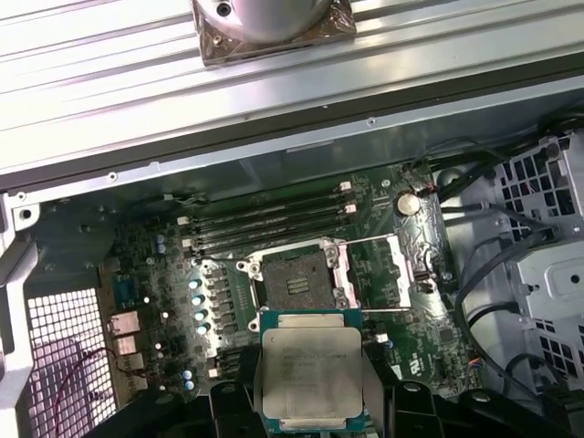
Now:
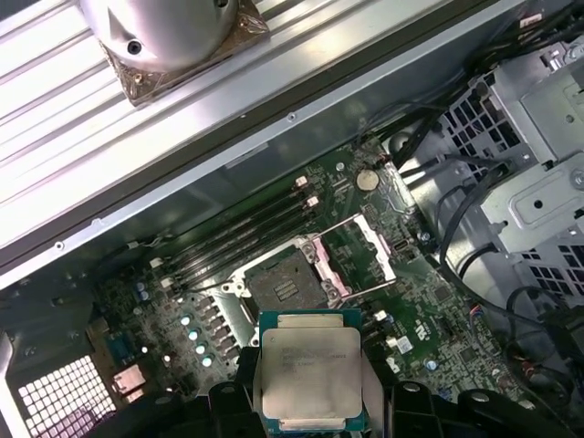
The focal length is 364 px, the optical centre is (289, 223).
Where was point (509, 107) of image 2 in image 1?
[575, 176]
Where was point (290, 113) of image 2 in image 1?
[371, 118]
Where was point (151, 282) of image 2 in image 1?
[172, 238]
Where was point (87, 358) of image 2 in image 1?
[92, 291]
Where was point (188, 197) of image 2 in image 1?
[238, 168]
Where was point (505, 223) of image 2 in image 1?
[537, 287]
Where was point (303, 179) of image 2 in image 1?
[348, 184]
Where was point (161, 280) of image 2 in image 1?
[183, 239]
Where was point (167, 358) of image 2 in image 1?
[165, 314]
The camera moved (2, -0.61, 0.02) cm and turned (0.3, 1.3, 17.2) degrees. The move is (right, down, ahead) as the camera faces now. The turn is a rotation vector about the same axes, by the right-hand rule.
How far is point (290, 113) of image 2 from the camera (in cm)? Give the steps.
Same point in image 1: (371, 118)
Lens distortion: small
Without the rotation = (371, 118) rotated by (-0.3, -1.3, -17.2) degrees = (328, 102)
Shift in x = 328 - 290 = 38 px
Pixels from centre = 328 - 289 = 39 px
Depth = (focal length * move right - pixels from centre * move ahead) / shift = (364 * 2 - 39 * 0.02) / 38 = (728 - 0.78) / 38 = 727.22 / 38 = 19.1 cm
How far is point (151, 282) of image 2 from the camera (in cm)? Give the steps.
Same point in image 1: (172, 238)
Lens distortion: small
Without the rotation = (172, 238) rotated by (-0.3, -1.3, -17.2) degrees = (173, 275)
Shift in x = 173 - 151 = 22 px
Pixels from centre = 173 - 289 = -116 px
Depth = (focal length * move right - pixels from centre * move ahead) / shift = (364 * 2 - (-116) * 0.02) / 22 = (728 - (-2.32)) / 22 = 730.32 / 22 = 33.2 cm
